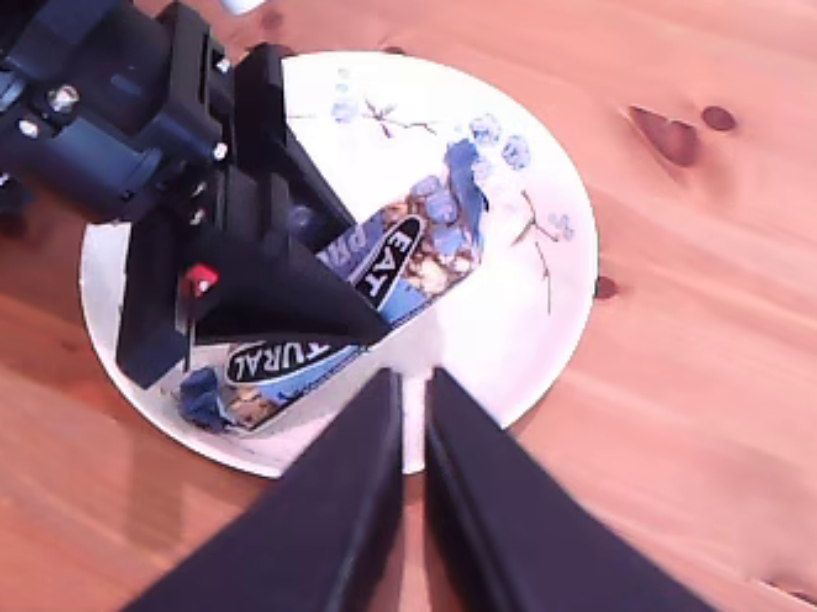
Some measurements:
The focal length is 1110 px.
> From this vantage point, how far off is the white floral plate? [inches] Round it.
Approx. 19 in.
